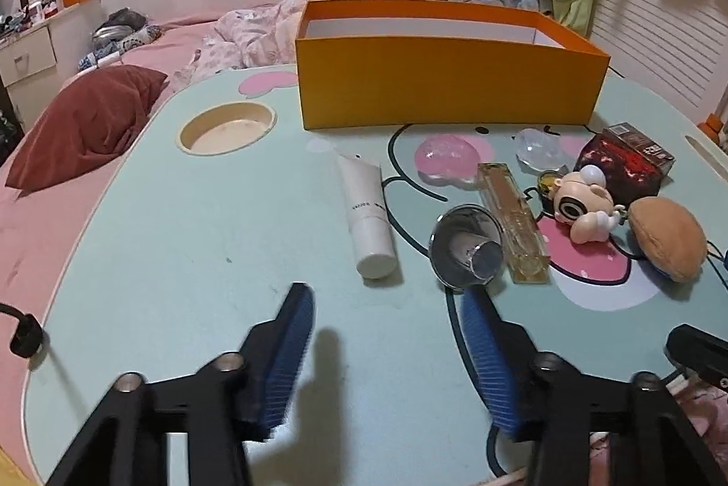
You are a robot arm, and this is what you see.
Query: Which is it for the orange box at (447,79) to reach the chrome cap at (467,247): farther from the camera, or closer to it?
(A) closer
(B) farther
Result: A
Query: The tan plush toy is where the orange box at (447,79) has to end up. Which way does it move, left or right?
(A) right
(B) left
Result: A
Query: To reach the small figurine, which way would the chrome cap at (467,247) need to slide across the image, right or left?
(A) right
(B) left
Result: A
